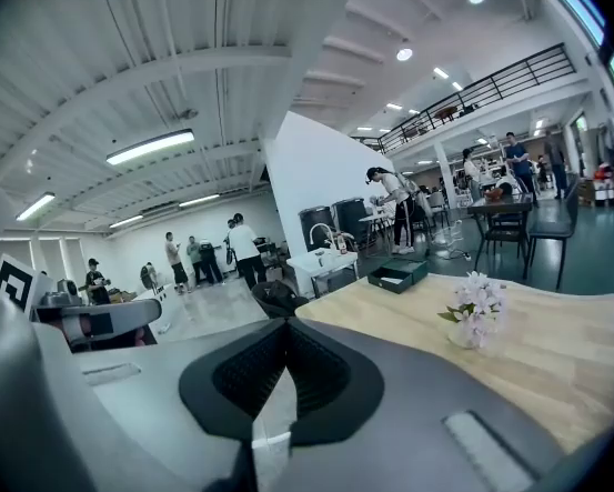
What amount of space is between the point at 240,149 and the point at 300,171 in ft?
3.99

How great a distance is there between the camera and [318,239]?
3.02 metres

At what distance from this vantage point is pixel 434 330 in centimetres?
48.1

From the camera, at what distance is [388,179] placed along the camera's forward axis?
7.117ft

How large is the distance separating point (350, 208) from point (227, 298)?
10.445 ft

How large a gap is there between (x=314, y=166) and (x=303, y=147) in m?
0.49

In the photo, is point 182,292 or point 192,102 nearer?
point 192,102

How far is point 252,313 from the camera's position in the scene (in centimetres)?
246.3

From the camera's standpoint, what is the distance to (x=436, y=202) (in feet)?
9.24

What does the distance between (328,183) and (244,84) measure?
2453 mm

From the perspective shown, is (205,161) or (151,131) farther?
(205,161)

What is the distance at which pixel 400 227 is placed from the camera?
98.04 inches

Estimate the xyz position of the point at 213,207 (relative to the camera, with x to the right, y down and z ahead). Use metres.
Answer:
(-2.953, -1.226, 4.762)

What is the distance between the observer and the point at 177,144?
6.284 feet

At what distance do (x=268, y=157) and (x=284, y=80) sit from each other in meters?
1.29

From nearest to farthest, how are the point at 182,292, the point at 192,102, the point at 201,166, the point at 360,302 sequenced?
the point at 360,302 → the point at 192,102 → the point at 201,166 → the point at 182,292

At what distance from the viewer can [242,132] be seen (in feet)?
7.56

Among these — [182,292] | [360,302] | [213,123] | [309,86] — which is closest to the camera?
[360,302]

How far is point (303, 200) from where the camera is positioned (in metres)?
3.09

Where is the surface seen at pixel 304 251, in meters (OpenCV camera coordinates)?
(-0.035, 0.092, 2.749)

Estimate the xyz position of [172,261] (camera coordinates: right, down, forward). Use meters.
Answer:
(-3.897, 0.503, 4.025)

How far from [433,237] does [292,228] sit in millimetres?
2623

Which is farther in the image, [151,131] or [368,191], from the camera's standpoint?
[368,191]
